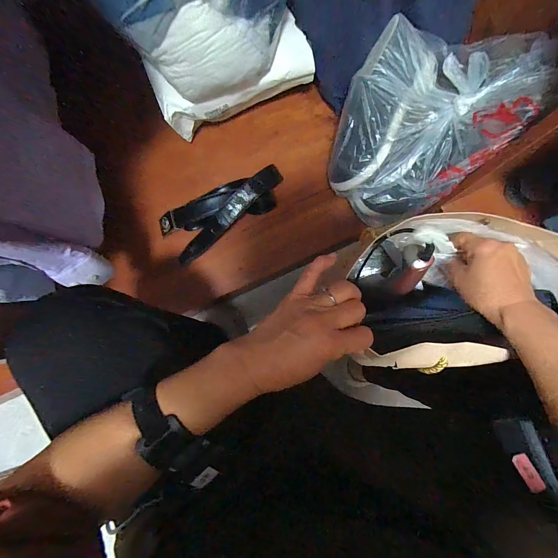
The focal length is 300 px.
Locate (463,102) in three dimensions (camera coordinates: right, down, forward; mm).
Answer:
(275, -263, 441)

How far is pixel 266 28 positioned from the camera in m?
0.423

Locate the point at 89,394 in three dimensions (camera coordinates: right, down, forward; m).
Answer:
(-0.228, 0.138, 0.355)

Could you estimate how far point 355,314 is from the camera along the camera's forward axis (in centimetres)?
26.0

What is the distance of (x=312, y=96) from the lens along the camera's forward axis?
0.606 metres

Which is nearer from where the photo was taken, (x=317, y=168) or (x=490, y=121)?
(x=490, y=121)

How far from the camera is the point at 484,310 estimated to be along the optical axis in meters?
0.302

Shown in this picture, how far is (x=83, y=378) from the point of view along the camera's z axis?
0.348 meters

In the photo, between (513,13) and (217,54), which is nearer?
(217,54)

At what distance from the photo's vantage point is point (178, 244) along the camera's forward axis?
1.838 ft

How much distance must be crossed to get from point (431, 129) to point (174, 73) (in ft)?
1.291

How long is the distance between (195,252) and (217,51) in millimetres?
316

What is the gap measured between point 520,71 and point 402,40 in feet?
0.553

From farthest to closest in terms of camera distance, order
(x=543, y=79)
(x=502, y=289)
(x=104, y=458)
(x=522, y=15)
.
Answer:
(x=522, y=15) > (x=543, y=79) > (x=502, y=289) > (x=104, y=458)

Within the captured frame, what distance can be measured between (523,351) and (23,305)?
19.10 inches

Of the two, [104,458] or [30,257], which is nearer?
[104,458]

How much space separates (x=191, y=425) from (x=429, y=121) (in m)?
0.523

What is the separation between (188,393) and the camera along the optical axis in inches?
9.35

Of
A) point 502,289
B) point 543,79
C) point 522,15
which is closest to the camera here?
point 502,289

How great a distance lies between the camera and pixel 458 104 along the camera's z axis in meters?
0.443

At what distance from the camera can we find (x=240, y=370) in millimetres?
242

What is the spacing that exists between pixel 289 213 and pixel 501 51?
40.9cm

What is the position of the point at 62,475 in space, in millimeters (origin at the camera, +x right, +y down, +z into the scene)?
(-147, 133, 200)
